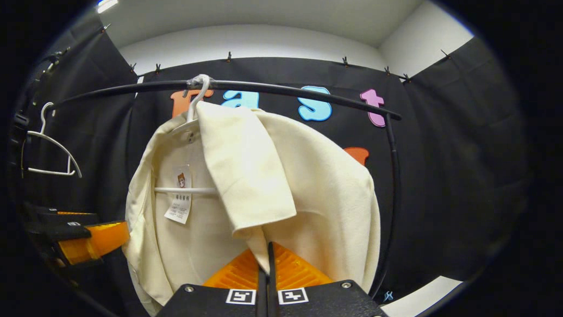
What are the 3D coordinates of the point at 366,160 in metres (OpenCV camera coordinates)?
(0.483, 0.012, 0.902)

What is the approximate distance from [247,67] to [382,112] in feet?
3.291

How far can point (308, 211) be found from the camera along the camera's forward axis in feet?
0.465

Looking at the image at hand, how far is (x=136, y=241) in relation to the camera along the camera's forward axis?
153 mm

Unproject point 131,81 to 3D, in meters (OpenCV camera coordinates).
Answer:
(-1.135, -0.703, 0.834)

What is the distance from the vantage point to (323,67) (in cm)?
107.6

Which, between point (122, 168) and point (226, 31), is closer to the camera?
point (122, 168)

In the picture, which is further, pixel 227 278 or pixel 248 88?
pixel 248 88

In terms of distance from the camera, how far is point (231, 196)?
0.120 metres

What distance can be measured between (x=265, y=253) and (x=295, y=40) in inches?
82.49

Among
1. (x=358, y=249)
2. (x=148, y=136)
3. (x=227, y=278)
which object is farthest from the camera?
(x=148, y=136)

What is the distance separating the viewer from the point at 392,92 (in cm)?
105.8

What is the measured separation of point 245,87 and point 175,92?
3.346ft

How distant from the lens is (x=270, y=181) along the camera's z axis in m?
0.134

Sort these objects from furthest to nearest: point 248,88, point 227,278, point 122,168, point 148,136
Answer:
point 148,136
point 122,168
point 248,88
point 227,278

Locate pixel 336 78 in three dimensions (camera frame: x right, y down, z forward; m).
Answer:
(0.397, -0.620, 1.048)

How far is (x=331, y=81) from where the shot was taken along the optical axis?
103.6 cm

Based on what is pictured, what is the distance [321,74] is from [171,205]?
1.200 m

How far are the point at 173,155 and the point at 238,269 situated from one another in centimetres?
22.8

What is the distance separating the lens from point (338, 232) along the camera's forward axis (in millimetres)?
114

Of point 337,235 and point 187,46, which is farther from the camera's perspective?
point 187,46

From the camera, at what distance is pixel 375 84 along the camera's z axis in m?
1.066

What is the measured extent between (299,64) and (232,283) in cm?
130.6
